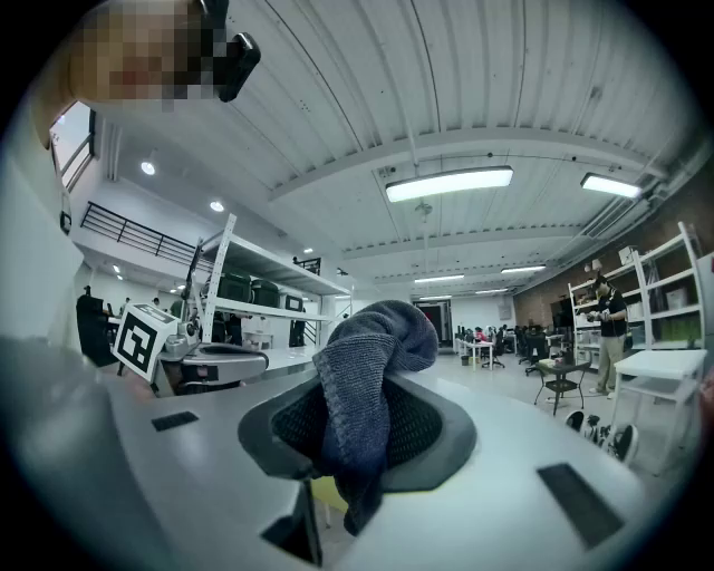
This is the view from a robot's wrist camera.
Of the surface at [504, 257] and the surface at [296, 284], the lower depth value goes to the surface at [296, 284].
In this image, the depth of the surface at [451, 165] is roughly 144 centimetres.
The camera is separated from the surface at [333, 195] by 200 centimetres.
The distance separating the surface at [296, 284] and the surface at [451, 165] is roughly 232 centimetres.
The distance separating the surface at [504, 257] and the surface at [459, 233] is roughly 197 centimetres.
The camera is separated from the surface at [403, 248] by 308 centimetres.
